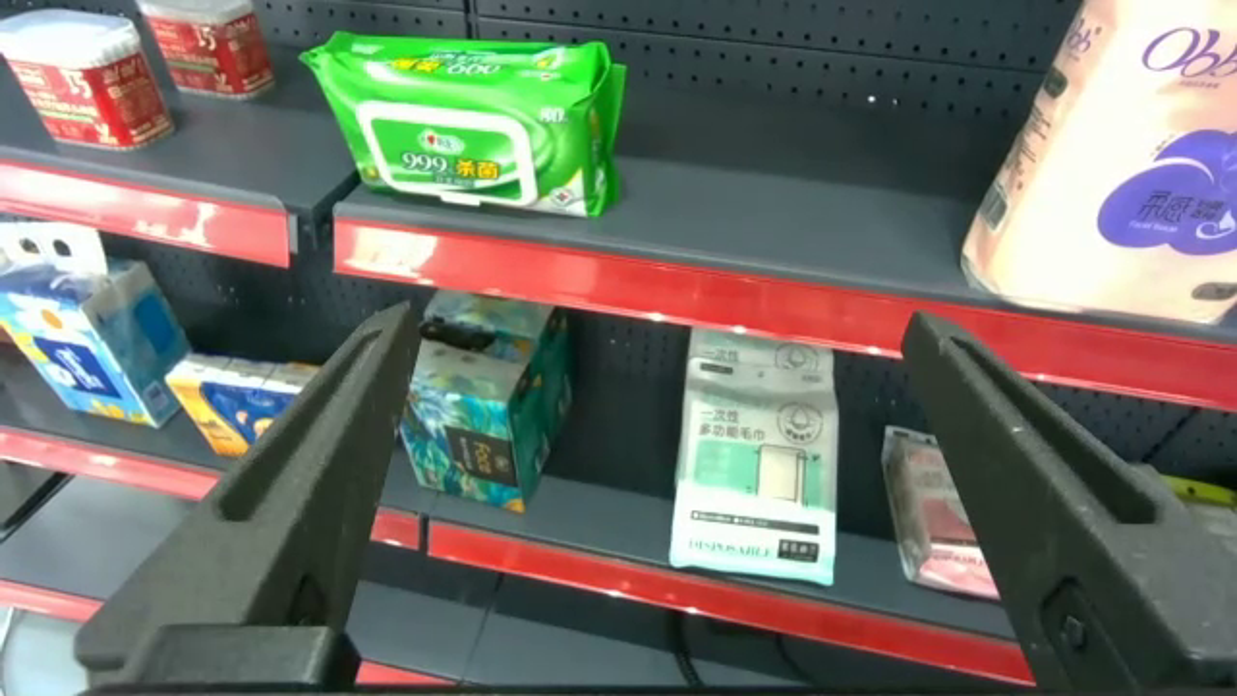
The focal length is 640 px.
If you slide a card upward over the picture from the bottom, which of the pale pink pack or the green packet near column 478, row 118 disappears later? the green packet
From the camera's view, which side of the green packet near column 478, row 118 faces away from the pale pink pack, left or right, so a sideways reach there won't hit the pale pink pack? left
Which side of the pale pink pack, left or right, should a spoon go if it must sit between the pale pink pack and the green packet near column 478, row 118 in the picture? left
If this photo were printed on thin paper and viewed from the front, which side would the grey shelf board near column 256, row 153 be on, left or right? left
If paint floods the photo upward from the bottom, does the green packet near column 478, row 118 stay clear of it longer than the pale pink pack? yes
